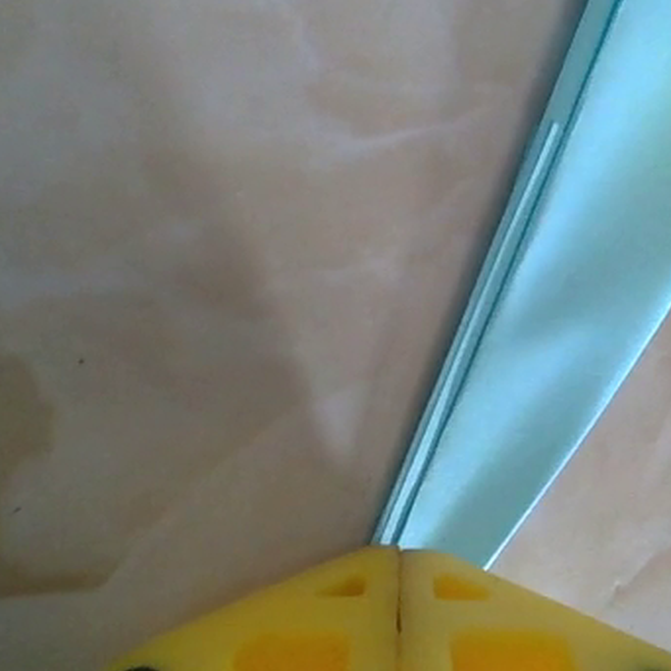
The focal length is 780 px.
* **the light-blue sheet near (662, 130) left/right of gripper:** right
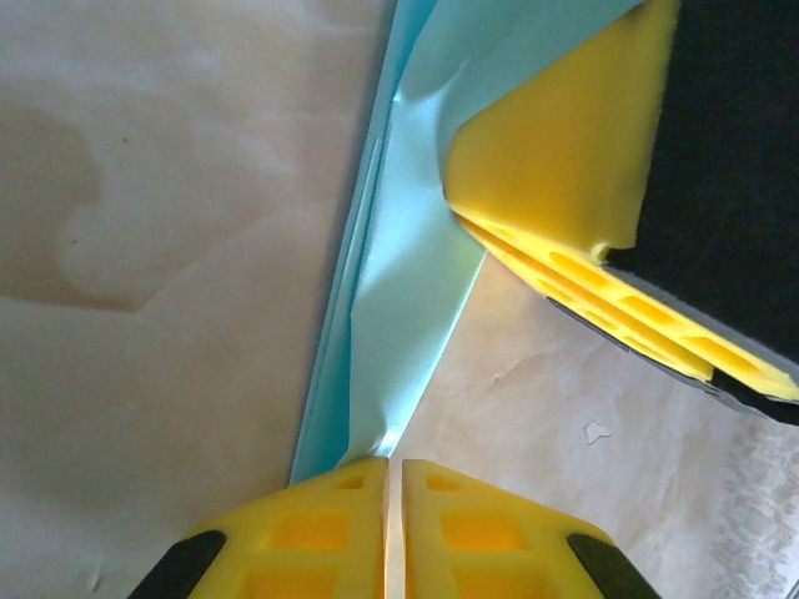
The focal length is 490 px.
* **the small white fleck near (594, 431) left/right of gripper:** right
